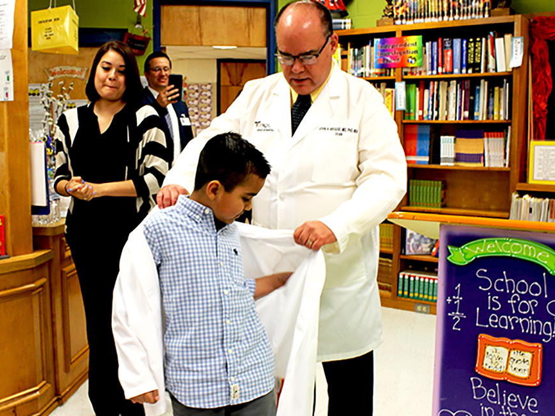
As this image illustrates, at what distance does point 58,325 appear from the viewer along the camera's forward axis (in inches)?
99.5

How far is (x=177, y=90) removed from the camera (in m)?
3.29

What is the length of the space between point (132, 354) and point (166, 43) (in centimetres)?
387

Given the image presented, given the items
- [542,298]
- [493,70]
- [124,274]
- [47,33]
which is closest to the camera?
[124,274]

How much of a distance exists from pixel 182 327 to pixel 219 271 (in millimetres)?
170

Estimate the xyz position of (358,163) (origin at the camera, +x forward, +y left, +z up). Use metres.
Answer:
(1.71, -0.26, 0.14)

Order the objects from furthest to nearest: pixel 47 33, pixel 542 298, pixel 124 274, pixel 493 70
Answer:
pixel 493 70 > pixel 47 33 > pixel 542 298 > pixel 124 274

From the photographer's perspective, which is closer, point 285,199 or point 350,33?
point 285,199

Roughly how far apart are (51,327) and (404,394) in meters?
1.80

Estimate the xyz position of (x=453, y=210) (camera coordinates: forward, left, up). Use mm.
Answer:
(4135, -1376, -22)

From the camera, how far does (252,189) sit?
1.38 meters

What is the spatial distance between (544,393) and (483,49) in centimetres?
285

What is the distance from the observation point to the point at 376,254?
181 centimetres

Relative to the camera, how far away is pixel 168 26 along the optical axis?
464cm

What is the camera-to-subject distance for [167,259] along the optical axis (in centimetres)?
137

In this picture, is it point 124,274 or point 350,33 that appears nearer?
point 124,274

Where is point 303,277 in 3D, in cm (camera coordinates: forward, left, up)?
(148, -7, -19)

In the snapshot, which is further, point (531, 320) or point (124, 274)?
point (531, 320)

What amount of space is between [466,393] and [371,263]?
547mm

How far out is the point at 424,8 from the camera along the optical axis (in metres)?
3.97

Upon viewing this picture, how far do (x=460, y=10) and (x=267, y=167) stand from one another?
311cm

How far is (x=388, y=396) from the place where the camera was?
2.77m

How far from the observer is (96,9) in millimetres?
4727
